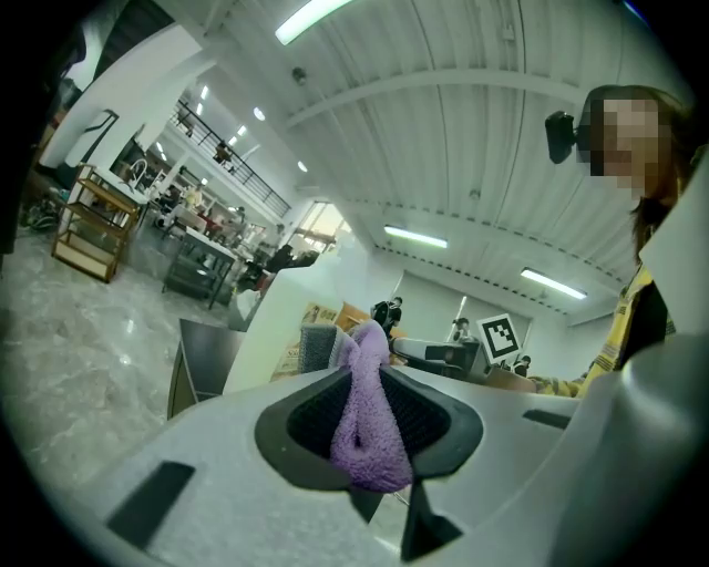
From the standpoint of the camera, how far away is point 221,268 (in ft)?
6.706

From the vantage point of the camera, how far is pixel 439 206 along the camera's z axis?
2.415 meters

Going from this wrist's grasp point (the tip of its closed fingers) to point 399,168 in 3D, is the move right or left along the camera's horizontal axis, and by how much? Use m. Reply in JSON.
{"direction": "right", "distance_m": 0.544}

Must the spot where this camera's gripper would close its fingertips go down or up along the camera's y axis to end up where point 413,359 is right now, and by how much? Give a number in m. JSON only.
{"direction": "down", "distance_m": 0.061}

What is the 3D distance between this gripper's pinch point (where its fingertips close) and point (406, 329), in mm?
4491

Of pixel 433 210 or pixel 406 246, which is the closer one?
pixel 433 210

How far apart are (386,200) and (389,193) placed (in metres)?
0.253

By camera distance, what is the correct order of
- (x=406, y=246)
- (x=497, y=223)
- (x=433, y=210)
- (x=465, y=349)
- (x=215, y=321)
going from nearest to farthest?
1. (x=465, y=349)
2. (x=215, y=321)
3. (x=497, y=223)
4. (x=433, y=210)
5. (x=406, y=246)

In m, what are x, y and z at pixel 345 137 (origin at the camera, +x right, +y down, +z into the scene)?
(-0.217, -1.967, 1.827)

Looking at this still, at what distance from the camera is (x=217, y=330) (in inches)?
13.59

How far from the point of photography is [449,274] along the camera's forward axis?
4.190 m

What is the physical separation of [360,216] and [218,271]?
3.249 metres

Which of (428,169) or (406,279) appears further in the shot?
(406,279)

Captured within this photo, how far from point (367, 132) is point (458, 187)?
1416mm

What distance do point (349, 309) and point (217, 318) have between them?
307.8cm

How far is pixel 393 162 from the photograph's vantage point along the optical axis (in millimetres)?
2063

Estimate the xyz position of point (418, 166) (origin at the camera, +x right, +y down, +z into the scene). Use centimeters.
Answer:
(76.7, -158.8, 193.1)

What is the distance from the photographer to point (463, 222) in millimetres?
2357

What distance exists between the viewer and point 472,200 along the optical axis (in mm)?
1945

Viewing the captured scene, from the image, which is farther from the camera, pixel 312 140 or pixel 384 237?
pixel 384 237

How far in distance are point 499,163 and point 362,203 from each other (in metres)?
2.560

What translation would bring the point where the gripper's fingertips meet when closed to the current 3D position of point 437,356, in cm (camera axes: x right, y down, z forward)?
(10.5, 5.4, 11.7)

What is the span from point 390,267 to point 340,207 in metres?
2.229

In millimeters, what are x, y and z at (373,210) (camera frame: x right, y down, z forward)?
(252, -1459, 3178)

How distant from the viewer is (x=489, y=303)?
3.771 metres

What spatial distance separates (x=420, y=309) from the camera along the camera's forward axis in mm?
4342

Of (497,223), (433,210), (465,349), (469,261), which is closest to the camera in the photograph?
(465,349)
